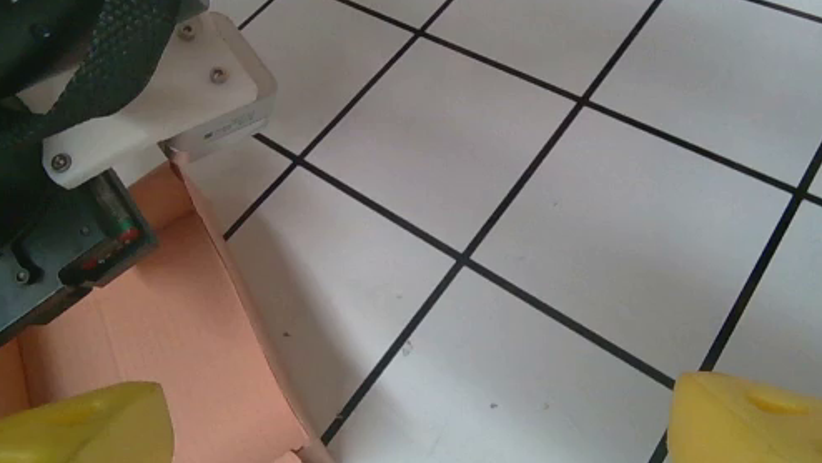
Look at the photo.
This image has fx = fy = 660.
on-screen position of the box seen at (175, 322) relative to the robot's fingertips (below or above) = above
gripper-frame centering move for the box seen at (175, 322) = left 101 mm, down 114 mm
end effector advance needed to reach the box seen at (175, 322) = 158 mm
